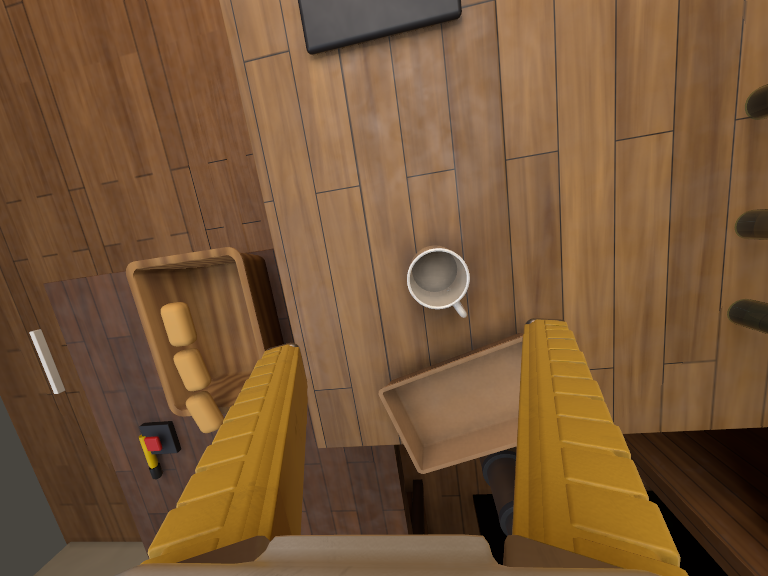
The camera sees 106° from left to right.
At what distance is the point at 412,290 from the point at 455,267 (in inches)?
4.51

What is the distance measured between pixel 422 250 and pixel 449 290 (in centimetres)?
8.5

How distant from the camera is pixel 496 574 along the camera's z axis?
3.7cm

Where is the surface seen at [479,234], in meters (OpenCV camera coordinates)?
(0.162, -0.091, 0.493)

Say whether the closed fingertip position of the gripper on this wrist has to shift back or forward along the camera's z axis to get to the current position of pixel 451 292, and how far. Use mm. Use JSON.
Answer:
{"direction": "forward", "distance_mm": 309}

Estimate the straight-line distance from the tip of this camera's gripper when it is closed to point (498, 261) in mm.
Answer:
391

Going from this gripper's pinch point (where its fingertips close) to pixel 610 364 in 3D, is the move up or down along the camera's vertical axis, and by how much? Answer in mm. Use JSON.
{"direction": "down", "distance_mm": 99}

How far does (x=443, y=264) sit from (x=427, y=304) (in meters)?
0.10

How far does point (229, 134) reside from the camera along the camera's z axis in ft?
4.86

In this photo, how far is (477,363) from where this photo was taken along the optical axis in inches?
21.21

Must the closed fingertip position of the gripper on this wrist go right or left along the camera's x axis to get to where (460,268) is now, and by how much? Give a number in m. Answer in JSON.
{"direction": "right", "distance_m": 0.109}

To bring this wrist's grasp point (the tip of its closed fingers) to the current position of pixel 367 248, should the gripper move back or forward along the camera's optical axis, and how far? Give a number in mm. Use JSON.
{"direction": "forward", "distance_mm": 356}

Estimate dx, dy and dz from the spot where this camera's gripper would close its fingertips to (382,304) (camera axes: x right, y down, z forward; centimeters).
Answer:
(-1.7, -0.7, 37.5)

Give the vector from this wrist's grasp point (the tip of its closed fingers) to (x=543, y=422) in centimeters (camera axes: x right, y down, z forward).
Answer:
(2.8, -0.2, -8.8)

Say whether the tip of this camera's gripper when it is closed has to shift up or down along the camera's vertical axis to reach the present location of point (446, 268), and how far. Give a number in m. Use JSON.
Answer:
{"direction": "up", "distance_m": 0.071}

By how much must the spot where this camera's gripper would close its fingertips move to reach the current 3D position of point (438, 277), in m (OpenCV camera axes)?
(0.082, -0.056, 0.347)

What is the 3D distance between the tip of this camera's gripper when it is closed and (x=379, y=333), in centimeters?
39.1

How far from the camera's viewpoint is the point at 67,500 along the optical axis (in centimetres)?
217.8

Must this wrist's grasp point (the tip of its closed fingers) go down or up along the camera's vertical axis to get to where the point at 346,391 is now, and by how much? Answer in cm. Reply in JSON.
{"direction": "down", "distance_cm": 17.2}

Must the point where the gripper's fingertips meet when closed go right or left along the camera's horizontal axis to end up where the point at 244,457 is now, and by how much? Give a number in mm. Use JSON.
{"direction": "left", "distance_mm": 52}
